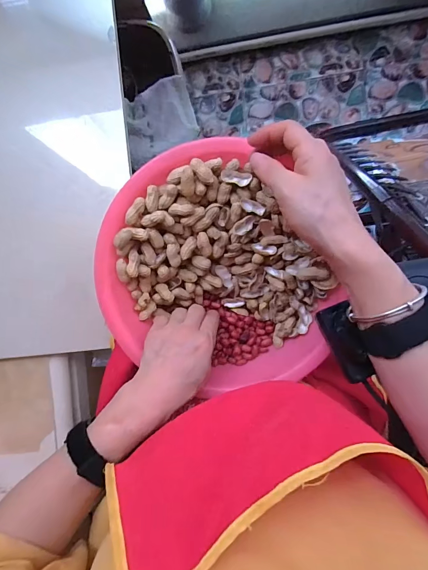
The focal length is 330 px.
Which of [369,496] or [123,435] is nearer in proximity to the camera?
[369,496]

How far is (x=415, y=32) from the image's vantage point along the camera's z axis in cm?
81.4

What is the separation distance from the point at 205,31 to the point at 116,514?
1050mm

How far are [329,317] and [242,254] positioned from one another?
4.62 inches

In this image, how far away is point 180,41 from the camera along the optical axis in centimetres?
85.7

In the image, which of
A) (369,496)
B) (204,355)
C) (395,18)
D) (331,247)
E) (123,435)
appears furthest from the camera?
(395,18)

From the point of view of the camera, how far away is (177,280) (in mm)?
386

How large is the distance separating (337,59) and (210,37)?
1.103 feet

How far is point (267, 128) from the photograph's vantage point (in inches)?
11.10

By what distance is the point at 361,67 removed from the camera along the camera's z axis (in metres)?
0.823

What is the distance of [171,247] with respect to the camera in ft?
1.176

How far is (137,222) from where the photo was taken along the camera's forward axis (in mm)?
349

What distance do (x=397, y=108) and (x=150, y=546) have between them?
0.984 metres

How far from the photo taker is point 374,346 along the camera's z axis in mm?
264

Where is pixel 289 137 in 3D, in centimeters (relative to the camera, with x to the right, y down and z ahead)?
(6.1, -12.0, 26.8)

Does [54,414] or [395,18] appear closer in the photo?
[54,414]

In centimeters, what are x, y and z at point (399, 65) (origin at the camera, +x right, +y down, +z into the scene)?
(45.5, -53.9, 81.3)

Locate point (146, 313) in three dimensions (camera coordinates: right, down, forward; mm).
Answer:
(-79, 34, 386)

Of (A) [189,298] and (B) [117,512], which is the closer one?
(B) [117,512]

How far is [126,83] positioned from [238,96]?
0.936 ft

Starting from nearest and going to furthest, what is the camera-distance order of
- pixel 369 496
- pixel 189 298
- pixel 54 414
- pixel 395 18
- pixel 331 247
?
pixel 369 496, pixel 331 247, pixel 189 298, pixel 54 414, pixel 395 18

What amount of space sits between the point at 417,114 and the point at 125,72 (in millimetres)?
722

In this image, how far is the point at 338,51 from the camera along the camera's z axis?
84.0cm
